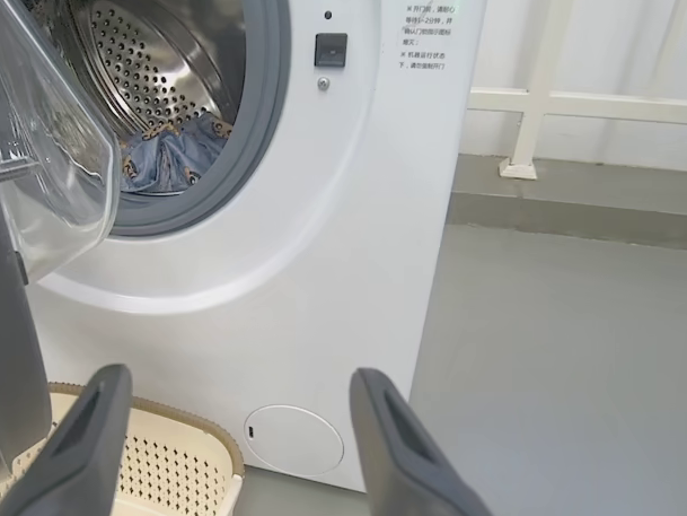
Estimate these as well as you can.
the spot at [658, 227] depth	1.183 m.
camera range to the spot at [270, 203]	0.454 m.
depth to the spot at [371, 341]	0.481 m.
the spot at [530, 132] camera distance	1.125 m.
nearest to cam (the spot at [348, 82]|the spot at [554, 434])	The spot at [348, 82].
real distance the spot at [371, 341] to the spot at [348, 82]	0.209 m.
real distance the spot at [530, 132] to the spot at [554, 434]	0.602 m.
